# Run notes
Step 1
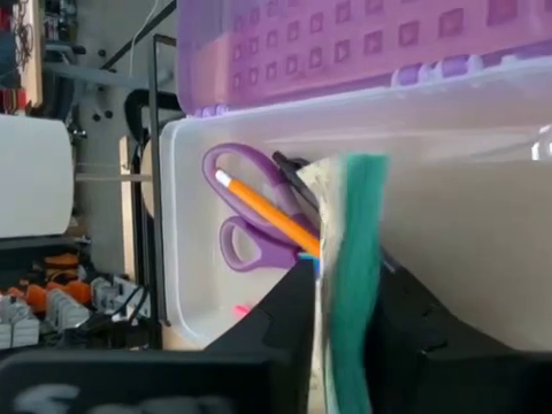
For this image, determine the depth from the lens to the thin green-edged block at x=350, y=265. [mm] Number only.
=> 76
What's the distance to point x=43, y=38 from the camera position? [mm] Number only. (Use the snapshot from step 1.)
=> 2026
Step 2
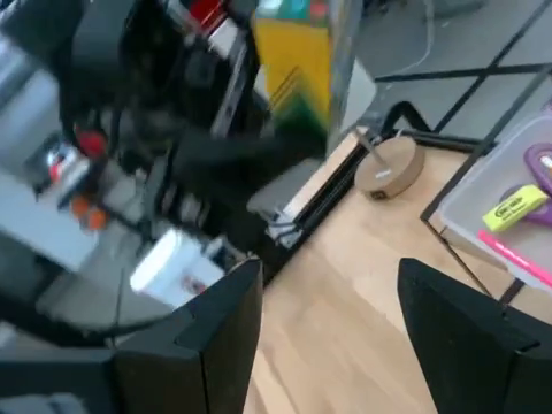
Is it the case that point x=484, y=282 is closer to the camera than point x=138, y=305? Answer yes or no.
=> Yes.
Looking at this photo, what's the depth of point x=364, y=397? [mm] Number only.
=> 476
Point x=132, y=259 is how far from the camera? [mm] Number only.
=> 2758
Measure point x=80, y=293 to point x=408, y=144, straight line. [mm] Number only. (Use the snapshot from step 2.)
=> 5557
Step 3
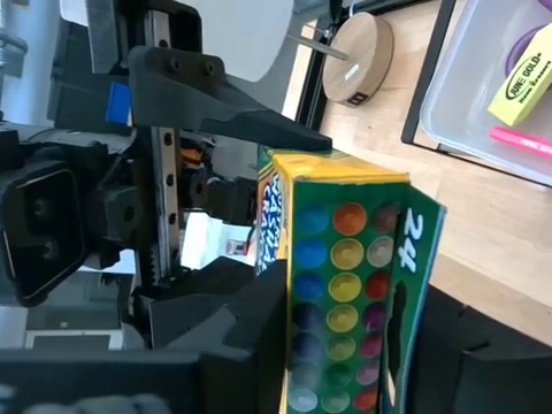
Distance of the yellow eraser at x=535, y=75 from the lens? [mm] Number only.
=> 181
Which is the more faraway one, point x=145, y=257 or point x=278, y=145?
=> point x=145, y=257
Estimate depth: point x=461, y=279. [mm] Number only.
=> 383
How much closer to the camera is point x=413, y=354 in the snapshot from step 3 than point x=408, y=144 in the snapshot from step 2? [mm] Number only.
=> 623
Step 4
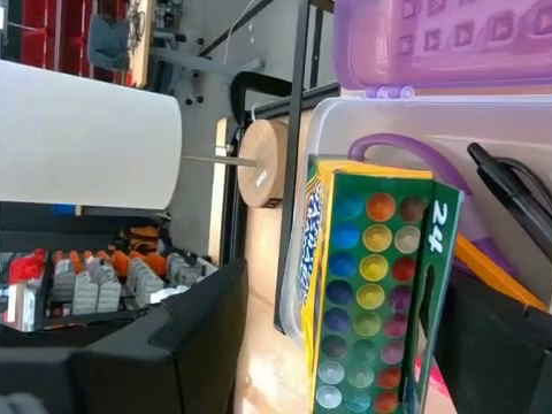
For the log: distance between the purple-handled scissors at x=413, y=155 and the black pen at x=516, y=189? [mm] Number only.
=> 47
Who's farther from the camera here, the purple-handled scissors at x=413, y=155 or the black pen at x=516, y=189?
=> purple-handled scissors
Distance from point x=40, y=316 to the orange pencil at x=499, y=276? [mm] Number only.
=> 2734
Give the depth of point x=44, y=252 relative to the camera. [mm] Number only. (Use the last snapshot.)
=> 3434
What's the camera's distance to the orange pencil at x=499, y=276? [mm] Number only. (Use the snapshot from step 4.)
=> 123
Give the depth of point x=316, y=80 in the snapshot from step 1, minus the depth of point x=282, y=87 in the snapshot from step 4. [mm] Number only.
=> -495
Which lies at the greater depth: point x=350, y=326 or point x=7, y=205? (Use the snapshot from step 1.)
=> point x=7, y=205
